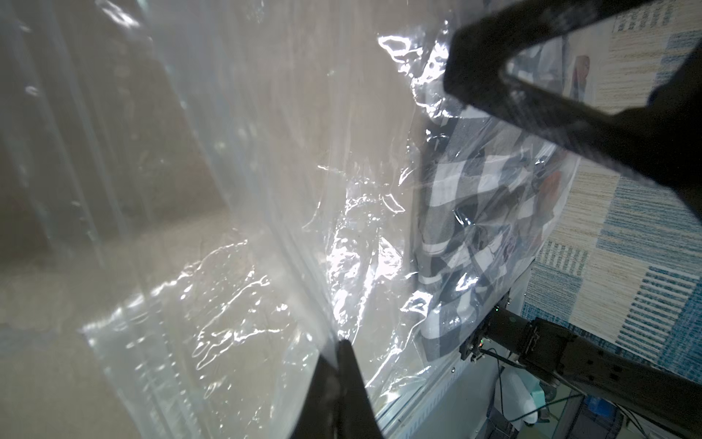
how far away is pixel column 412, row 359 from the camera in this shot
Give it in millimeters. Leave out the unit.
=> 294
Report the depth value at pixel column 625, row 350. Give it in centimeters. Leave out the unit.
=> 56.9
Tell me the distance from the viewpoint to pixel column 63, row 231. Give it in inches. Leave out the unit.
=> 3.5
